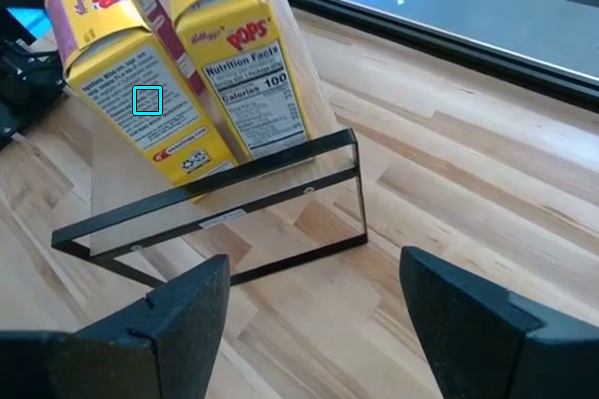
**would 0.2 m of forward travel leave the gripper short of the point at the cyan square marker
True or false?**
false

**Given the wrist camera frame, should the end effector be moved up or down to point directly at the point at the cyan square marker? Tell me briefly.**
Head up to aim at the point at the cyan square marker.

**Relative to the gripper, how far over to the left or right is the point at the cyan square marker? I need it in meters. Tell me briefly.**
Roughly 0.075 m to the left.

